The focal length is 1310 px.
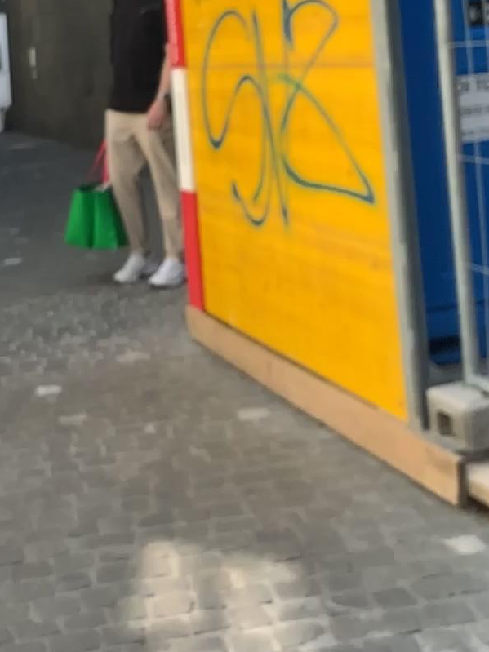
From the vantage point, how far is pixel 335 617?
2.92m

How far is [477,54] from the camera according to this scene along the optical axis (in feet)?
14.2

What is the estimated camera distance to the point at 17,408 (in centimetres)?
465

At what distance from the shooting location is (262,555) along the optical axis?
328 cm

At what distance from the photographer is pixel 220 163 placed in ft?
16.0

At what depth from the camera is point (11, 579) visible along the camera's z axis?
3.24 m

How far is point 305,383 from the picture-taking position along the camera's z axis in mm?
4386
